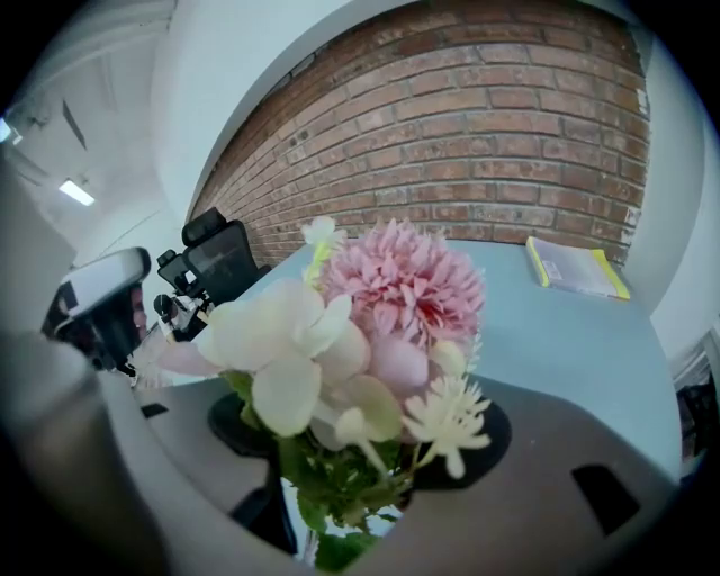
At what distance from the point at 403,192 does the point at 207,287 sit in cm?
139.5

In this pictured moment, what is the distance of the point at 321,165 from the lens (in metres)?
0.557

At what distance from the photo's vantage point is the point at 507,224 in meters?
0.368

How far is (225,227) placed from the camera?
0.964 meters

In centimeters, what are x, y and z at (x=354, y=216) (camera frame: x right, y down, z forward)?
(-1.2, -25.6, 63.2)

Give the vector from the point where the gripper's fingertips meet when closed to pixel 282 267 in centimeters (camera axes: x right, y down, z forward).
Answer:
(-31.0, -11.8, 57.3)

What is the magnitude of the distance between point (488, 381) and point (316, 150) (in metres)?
0.781

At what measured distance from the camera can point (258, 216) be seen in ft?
3.243

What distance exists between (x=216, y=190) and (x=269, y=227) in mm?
785

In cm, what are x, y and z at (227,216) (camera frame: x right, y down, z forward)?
(-118.7, -60.3, 126.8)

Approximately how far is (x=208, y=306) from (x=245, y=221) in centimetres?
201.2

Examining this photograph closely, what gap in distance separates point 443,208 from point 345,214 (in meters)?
0.366

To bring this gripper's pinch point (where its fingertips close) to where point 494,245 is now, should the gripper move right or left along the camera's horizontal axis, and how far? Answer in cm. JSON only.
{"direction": "right", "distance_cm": 40.0}

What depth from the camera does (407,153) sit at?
399 millimetres

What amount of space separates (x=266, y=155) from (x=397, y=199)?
2.202ft

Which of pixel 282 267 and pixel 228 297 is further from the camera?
pixel 228 297

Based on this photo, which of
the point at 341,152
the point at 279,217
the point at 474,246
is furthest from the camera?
the point at 279,217

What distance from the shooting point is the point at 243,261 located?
41.91 inches

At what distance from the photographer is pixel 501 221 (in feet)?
1.227

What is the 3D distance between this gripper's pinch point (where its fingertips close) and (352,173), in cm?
59.5

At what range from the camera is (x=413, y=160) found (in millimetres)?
405

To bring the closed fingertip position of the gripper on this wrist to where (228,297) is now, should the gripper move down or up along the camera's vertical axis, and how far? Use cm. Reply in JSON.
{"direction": "down", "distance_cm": 5.9}

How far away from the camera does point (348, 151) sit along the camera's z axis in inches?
18.70

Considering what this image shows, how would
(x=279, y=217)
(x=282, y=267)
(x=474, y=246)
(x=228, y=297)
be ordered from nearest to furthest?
1. (x=474, y=246)
2. (x=282, y=267)
3. (x=279, y=217)
4. (x=228, y=297)

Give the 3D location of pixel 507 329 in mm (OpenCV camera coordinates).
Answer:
(250, 78, 224)

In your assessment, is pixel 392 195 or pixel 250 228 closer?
pixel 392 195

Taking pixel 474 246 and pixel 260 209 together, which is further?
pixel 260 209
